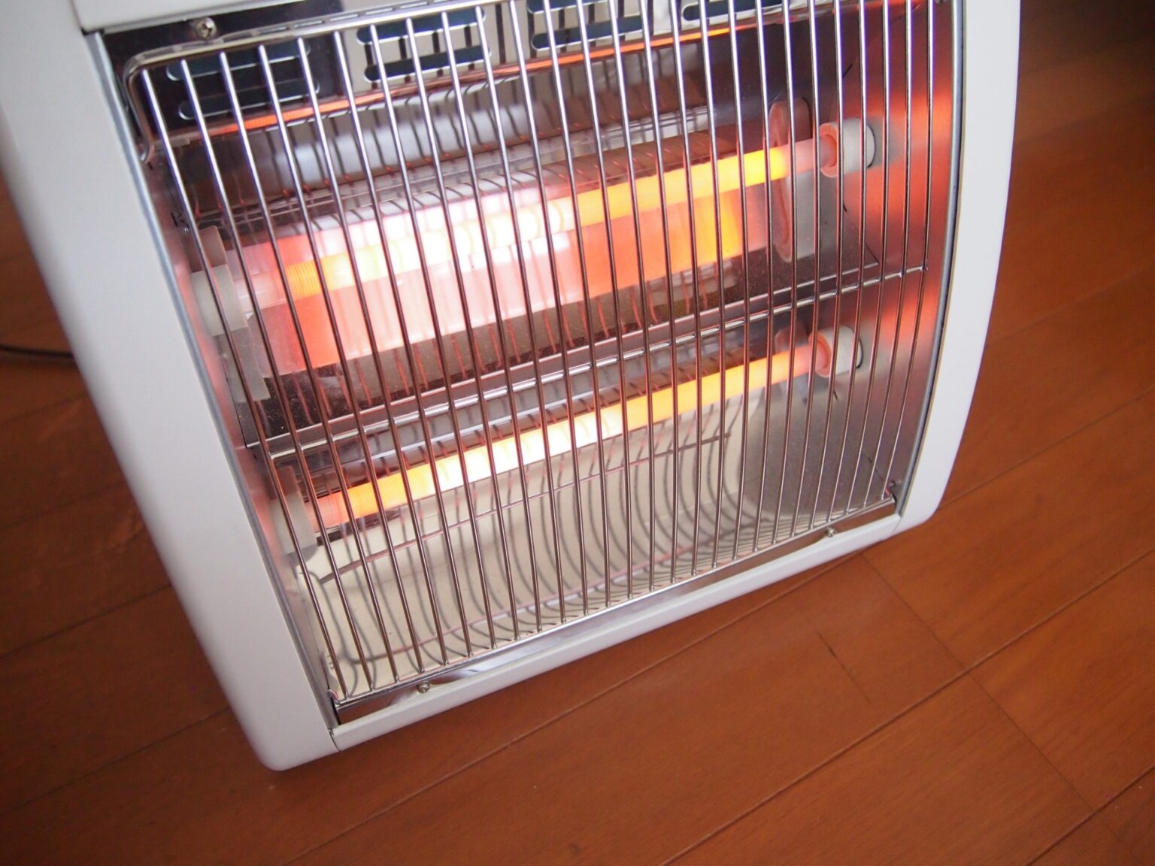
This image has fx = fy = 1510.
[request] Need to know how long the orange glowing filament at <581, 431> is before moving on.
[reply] 21.5 cm.
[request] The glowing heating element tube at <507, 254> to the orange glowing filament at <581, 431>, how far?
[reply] 8.3 cm.
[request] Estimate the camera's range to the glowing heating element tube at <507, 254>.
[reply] 54.5 cm.
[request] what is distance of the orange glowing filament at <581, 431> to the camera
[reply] 59.0 cm.
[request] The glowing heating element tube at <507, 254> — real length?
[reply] 22.5 cm.
